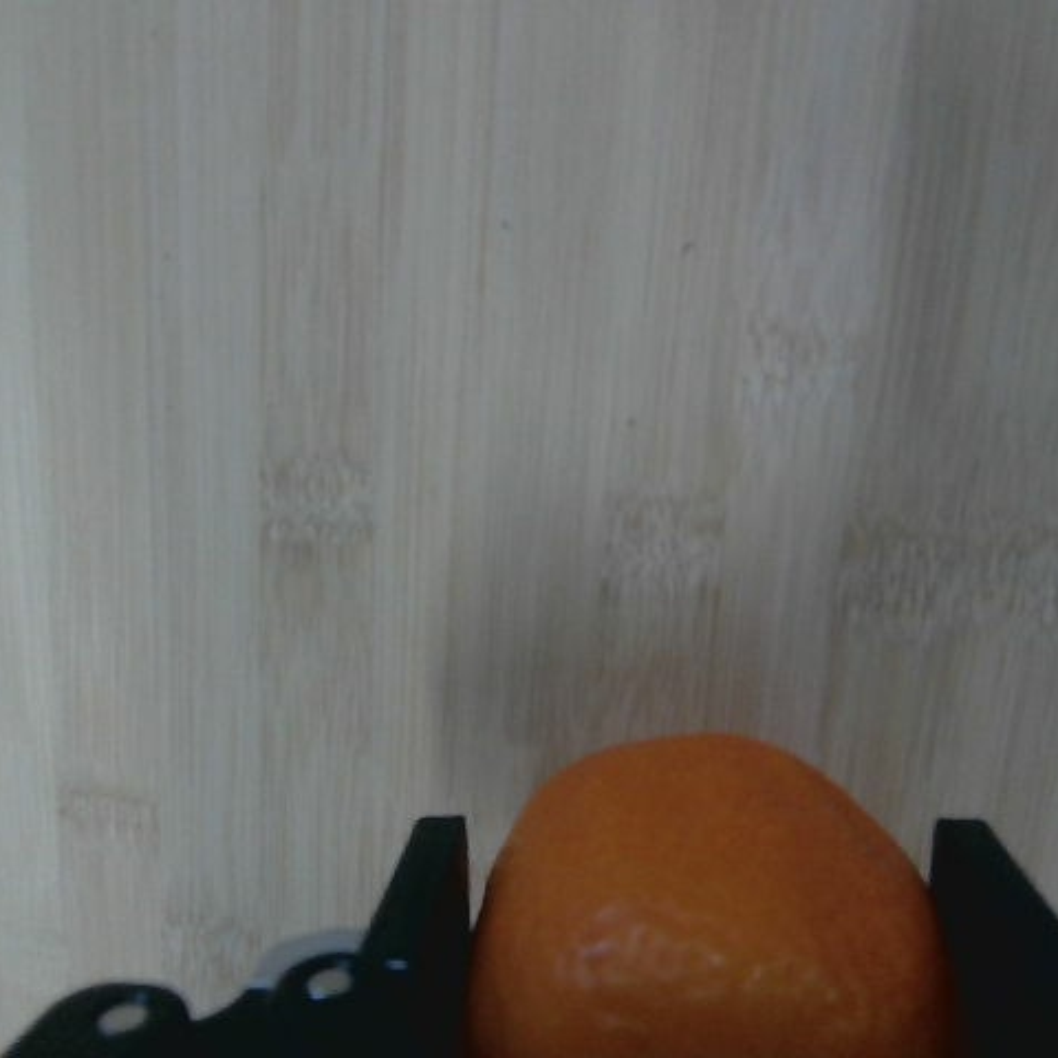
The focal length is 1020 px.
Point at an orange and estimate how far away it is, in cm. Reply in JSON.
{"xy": [695, 902], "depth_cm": 12.0}
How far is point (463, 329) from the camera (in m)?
0.157
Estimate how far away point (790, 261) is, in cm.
15.1
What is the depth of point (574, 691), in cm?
17.0
